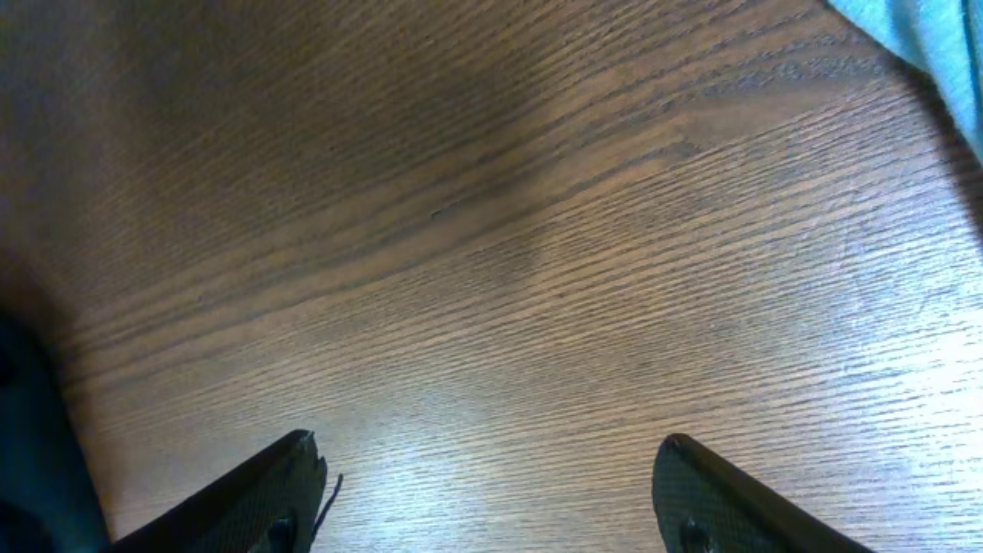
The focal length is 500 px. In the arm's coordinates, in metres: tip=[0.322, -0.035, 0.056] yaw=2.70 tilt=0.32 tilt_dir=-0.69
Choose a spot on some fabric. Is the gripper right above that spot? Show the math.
Fabric: at (930, 29)
Where the gripper would land: (553, 319)
Offset right in the image ≈ 0.073 m
Offset up in the image ≈ 0.078 m
Image right, in the arm's axes = (cos(yaw), sin(yaw)) = (cos(2.70), sin(2.70)) = (-0.904, 0.427)
Image up, in the arm's axes = (-sin(yaw), cos(yaw)) = (-0.427, -0.904)
Move = offset right × image right + offset up × image up = 0.073 × (-0.904, 0.427) + 0.078 × (-0.427, -0.904) = (-0.099, -0.039) m
Target = tip + move = (0.322, -0.035) + (-0.099, -0.039) = (0.223, -0.074) m
Length of the move = √((-0.099)² + (-0.039)²) = 0.106 m
Lined up (within 0.02 m)? 0.106 ≥ 0.02, so no
